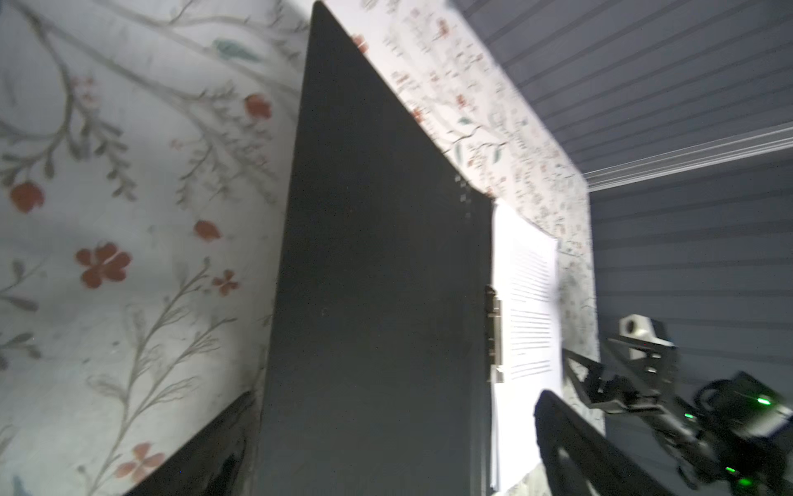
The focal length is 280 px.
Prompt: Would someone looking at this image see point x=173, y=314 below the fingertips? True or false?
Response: false

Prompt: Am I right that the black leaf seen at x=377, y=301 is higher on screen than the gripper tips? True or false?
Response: true

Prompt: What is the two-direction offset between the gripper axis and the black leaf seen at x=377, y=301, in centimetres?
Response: 1.1cm left; 2.2cm down

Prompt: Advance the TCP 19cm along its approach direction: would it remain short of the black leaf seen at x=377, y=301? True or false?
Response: false

